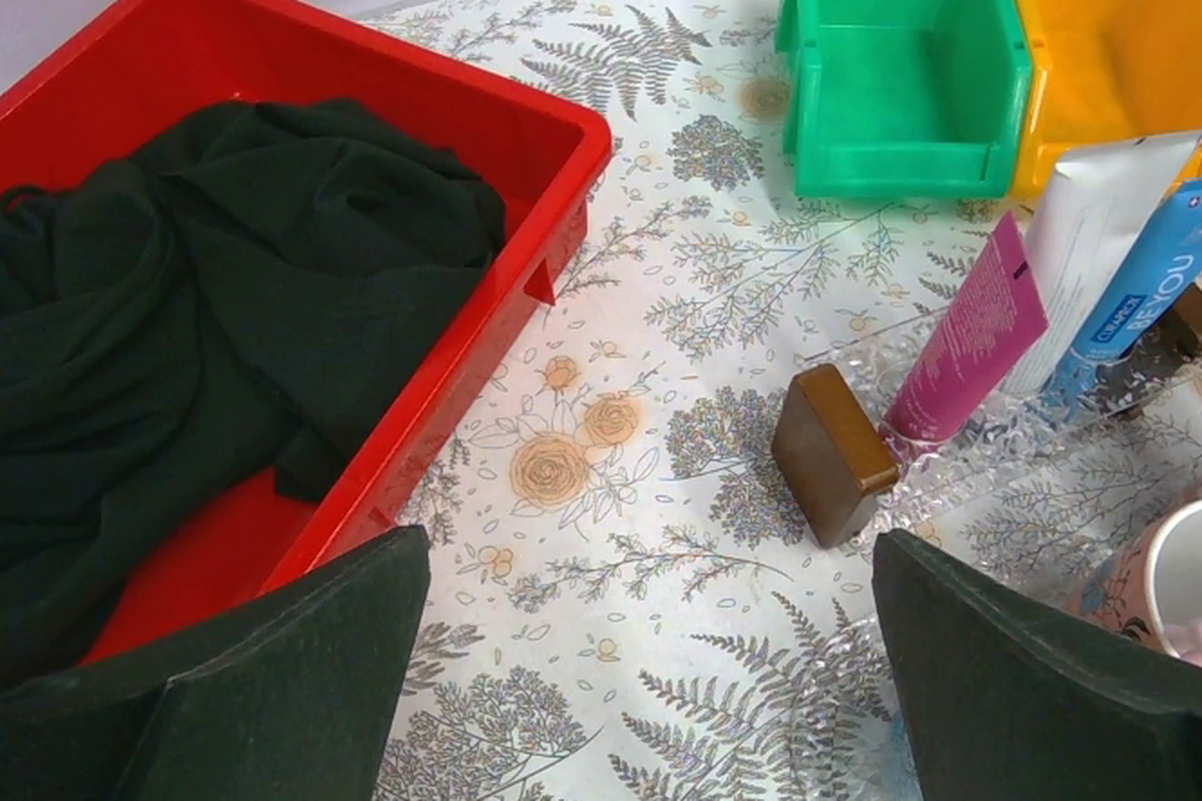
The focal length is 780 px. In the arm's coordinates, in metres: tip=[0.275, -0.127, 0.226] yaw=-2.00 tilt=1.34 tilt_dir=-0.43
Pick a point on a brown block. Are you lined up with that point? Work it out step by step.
Brown block: at (832, 456)
Going straight down, the gripper lands at: (660, 705)
Error right in the image ≈ 0.070 m
Error up in the image ≈ 0.087 m
Image right, in the arm's axes = (cos(yaw), sin(yaw)) = (cos(-2.00), sin(-2.00)) = (-0.416, -0.909)
Image up, in the arm's axes = (-sin(yaw), cos(yaw)) = (0.909, -0.416)
Move = error right × image right + error up × image up = 0.070 × (-0.416, -0.909) + 0.087 × (0.909, -0.416) = (0.050, -0.100) m
Target = tip + move = (0.275, -0.127) + (0.050, -0.100) = (0.325, -0.227) m
Length of the move = √(0.050² + (-0.100)²) = 0.112 m
Lined up (within 0.02 m)? 0.112 ≥ 0.02, so no
